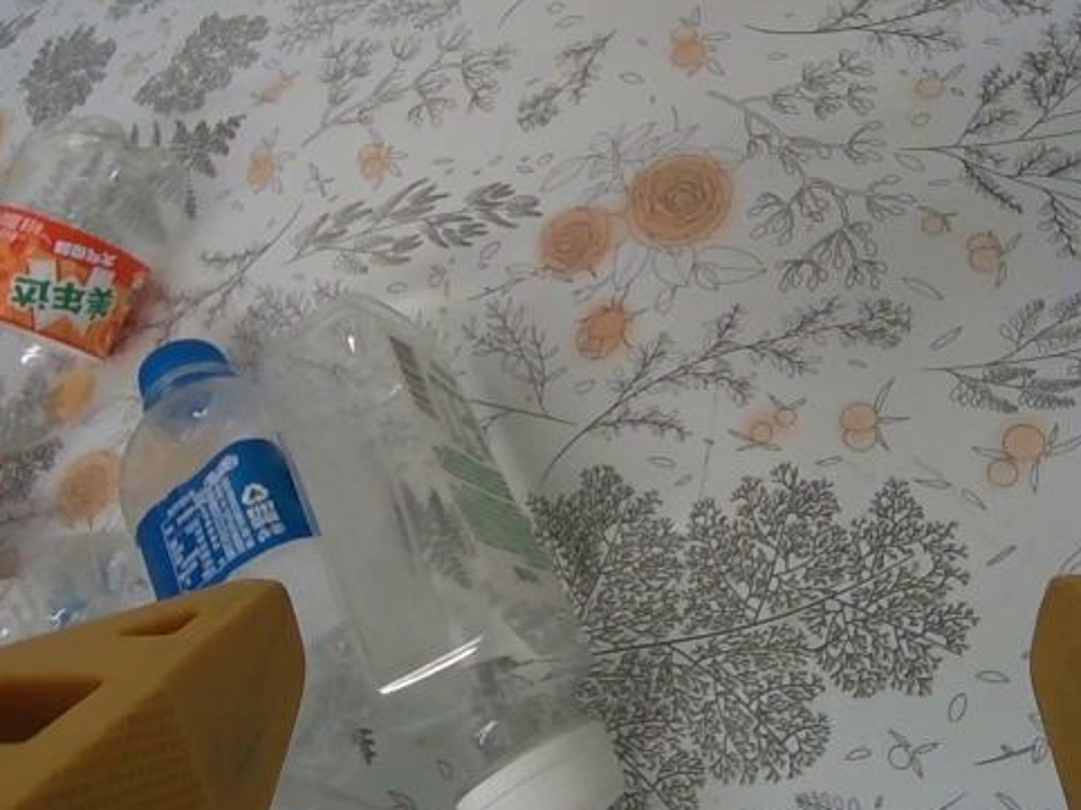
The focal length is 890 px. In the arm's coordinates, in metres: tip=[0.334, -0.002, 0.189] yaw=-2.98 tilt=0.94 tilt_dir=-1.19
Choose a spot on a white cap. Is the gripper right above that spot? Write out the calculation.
White cap: pixel (566, 779)
Going straight down, the gripper lands at: (844, 689)
Gap right in the picture ≈ -0.062 m
Gap up in the picture ≈ -0.021 m
Picture right, in the arm's axes = (cos(yaw), sin(yaw)) = (cos(-2.98), sin(-2.98)) = (-0.987, -0.161)
Picture up, in the arm's axes = (-sin(yaw), cos(yaw)) = (0.161, -0.987)
Move = gap right × picture right + gap up × picture up = -0.062 × (-0.987, -0.161) + (-0.021) × (0.161, -0.987) = (0.058, 0.031) m
Target = tip + move = (0.334, -0.002) + (0.058, 0.031) = (0.392, 0.029) m
Distance to move = √(0.058² + 0.031²) = 0.066 m
Lined up (within 0.02 m)? 0.066 ≥ 0.02, so no
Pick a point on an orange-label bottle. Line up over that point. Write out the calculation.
Orange-label bottle: pixel (39, 274)
Going straight down, the gripper lands at: (844, 689)
Gap right in the picture ≈ -0.274 m
Gap up in the picture ≈ 0.141 m
Picture right, in the arm's axes = (cos(yaw), sin(yaw)) = (cos(-2.98), sin(-2.98)) = (-0.987, -0.161)
Picture up, in the arm's axes = (-sin(yaw), cos(yaw)) = (0.161, -0.987)
Move = gap right × picture right + gap up × picture up = -0.274 × (-0.987, -0.161) + 0.141 × (0.161, -0.987) = (0.293, -0.095) m
Target = tip + move = (0.334, -0.002) + (0.293, -0.095) = (0.627, -0.097) m
Distance to move = √(0.293² + (-0.095)²) = 0.308 m
Lined up to begin with (within 0.02 m)? 0.308 ≥ 0.02, so no
